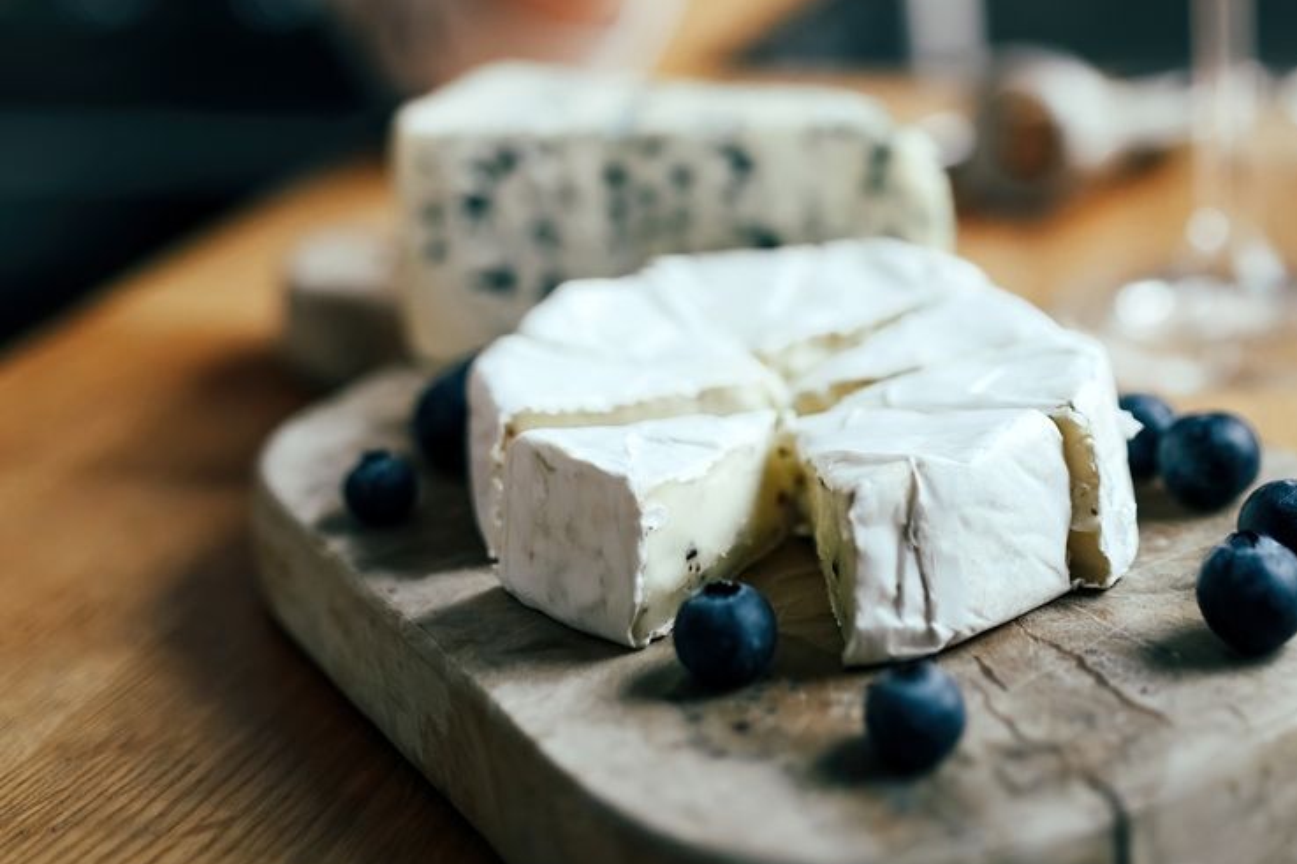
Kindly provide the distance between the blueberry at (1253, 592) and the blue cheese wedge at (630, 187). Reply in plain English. Best guess: 16.6 centimeters.
